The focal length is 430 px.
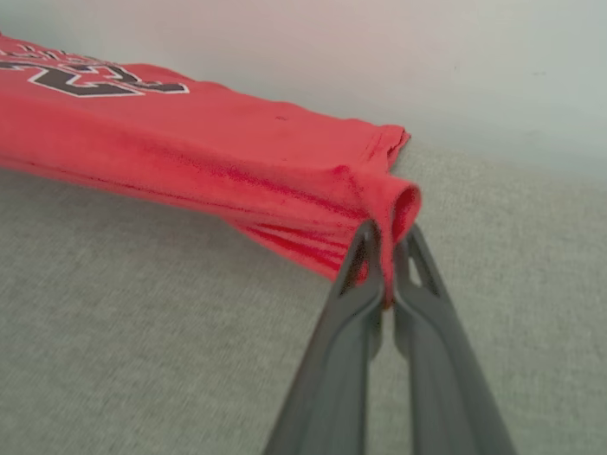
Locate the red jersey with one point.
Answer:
[176,142]

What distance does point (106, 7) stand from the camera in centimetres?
45.7

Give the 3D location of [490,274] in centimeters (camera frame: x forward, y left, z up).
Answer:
(19.8, -9.2, -2.4)

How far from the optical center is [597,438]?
151 mm

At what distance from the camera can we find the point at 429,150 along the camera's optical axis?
265 mm

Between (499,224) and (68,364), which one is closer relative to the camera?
(68,364)

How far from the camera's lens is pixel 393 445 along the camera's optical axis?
0.16 meters

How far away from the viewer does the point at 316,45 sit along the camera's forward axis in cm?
39.3

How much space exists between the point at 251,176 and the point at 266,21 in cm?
30.2

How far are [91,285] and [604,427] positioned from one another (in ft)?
0.73

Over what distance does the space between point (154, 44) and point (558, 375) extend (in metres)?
0.48

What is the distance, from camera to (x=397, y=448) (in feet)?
0.51

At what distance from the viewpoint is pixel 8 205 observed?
0.772 feet

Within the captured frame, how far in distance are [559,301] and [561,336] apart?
19mm

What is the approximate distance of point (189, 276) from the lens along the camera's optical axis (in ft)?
0.67

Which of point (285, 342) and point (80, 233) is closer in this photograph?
point (285, 342)

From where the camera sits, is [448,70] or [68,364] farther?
[448,70]

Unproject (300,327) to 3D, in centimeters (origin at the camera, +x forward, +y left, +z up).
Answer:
(18.6, 0.0, -4.2)
